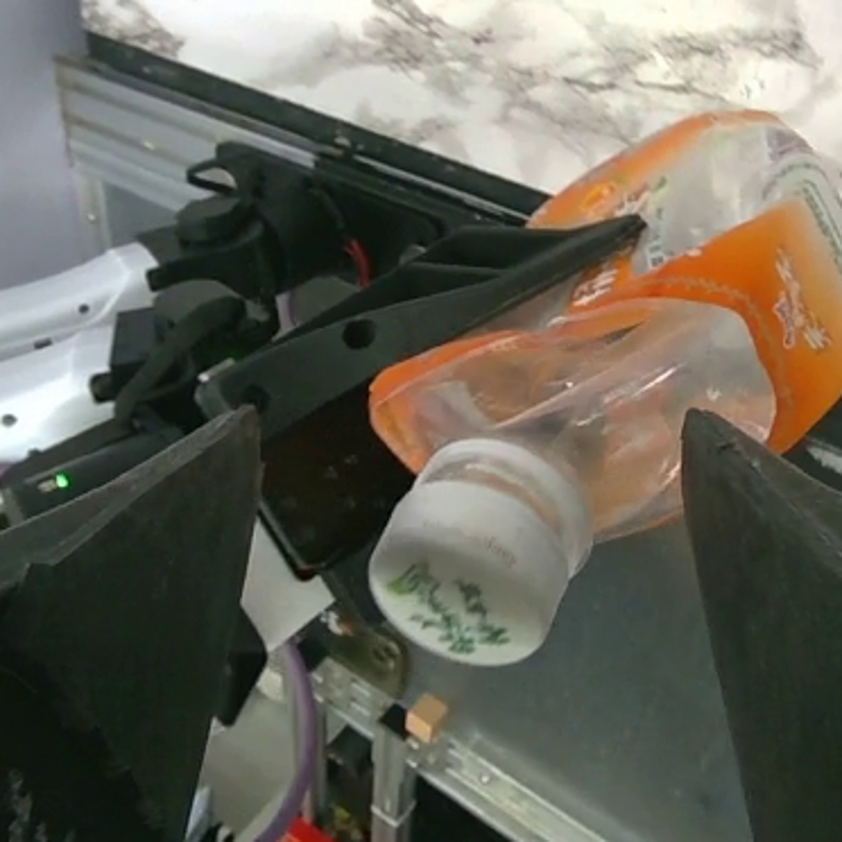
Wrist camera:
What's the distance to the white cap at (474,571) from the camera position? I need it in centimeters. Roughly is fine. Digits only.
13
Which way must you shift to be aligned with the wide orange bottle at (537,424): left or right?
right
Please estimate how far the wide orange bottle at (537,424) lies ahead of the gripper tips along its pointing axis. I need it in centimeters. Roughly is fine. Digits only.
1
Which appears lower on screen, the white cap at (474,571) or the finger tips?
the white cap at (474,571)
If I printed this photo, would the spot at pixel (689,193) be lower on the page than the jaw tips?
no
